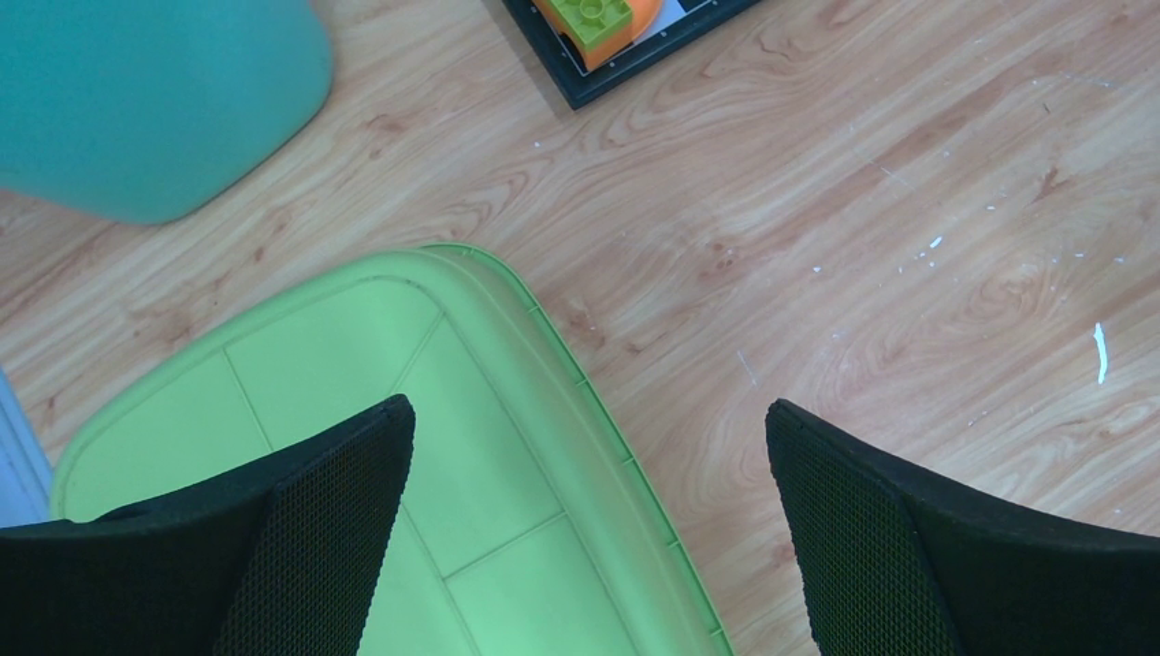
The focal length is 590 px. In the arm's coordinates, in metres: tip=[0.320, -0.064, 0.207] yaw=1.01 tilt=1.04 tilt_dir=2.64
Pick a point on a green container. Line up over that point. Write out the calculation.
Green container: at (538, 566)
Spot straight below the gripper: (621, 422)
Offset right in the picture ≈ -0.031 m
Offset up in the picture ≈ -0.065 m
Picture right, in the arm's axes = (cos(yaw), sin(yaw)) = (cos(1.01), sin(1.01)) = (0.532, 0.847)
Picture up, in the arm's axes = (-sin(yaw), cos(yaw)) = (-0.847, 0.532)
Move = offset right × picture right + offset up × picture up = -0.031 × (0.532, 0.847) + (-0.065) × (-0.847, 0.532) = (0.039, -0.061) m
Goal = tip + move = (0.320, -0.064) + (0.039, -0.061) = (0.359, -0.125) m
Distance to move = √(0.039² + (-0.061)²) = 0.072 m
Lined up already (within 0.02 m)? 0.072 ≥ 0.02, so no
